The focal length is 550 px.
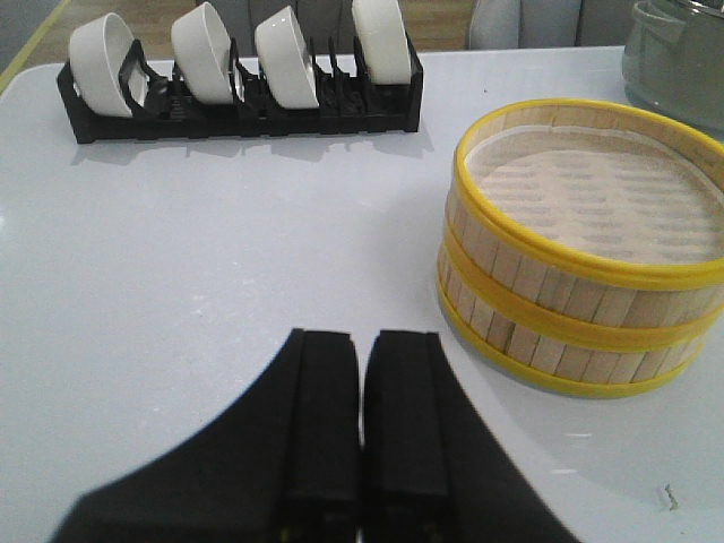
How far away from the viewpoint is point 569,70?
32.79 inches

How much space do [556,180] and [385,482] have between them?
0.417m

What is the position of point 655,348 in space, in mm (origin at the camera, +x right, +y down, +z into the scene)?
(199, 70, 379)

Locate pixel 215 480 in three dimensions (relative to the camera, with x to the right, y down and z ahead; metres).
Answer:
(-0.018, 0.029, 0.069)

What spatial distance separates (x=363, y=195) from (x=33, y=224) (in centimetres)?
32.6

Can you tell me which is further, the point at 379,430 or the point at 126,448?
the point at 126,448

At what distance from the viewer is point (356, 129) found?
680mm

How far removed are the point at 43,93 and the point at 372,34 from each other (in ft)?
1.468

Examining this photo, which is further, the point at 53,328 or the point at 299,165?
the point at 299,165

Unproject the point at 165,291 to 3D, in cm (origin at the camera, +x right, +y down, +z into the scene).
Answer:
(-17.1, 3.9, 48.3)

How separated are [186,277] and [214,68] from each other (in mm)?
258

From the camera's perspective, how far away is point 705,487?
0.366 m

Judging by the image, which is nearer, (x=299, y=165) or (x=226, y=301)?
(x=226, y=301)

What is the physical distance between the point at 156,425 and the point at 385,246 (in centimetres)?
25.3

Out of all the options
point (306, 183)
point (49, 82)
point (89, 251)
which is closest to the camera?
point (89, 251)

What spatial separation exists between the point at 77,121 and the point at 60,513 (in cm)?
43.9

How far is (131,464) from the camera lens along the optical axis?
14.47 inches

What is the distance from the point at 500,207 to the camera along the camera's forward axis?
42.3 cm

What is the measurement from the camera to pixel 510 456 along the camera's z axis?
14.99 inches

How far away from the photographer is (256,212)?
56.7cm

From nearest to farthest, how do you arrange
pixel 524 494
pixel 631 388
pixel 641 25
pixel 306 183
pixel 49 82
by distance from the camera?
1. pixel 524 494
2. pixel 631 388
3. pixel 306 183
4. pixel 641 25
5. pixel 49 82

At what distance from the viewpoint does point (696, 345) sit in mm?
407

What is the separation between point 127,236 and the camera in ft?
1.751
